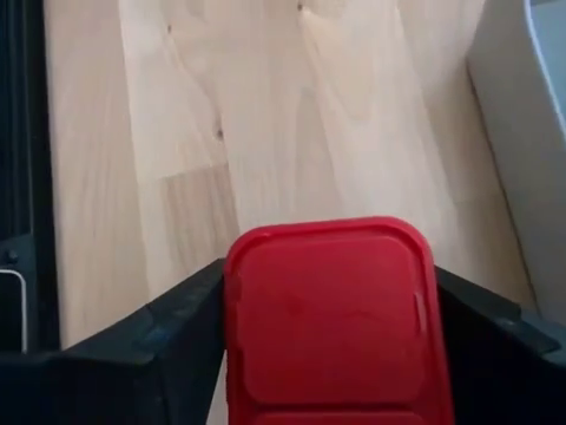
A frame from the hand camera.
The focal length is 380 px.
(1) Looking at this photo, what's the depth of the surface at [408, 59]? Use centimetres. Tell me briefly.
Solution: The camera is separated from the surface at [408, 59] by 17.5 centimetres.
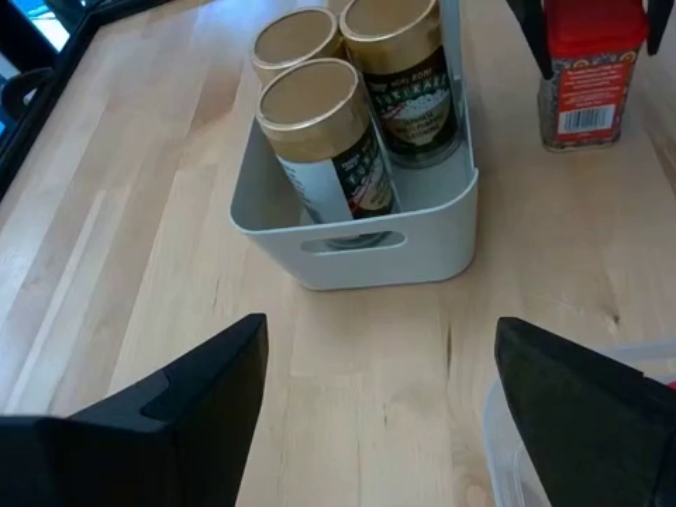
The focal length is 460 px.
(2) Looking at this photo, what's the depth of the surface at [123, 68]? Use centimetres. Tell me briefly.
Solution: The camera is separated from the surface at [123, 68] by 59.2 centimetres.
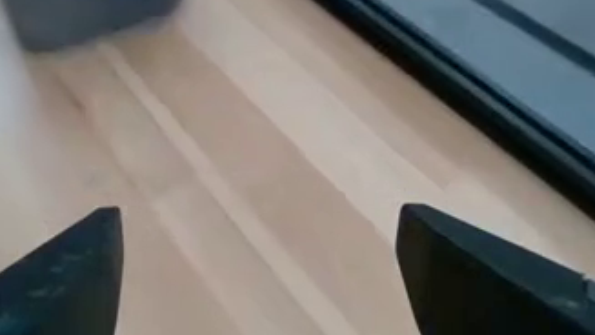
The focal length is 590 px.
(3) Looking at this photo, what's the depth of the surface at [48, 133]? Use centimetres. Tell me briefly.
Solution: The camera is separated from the surface at [48, 133] by 34.2 centimetres.
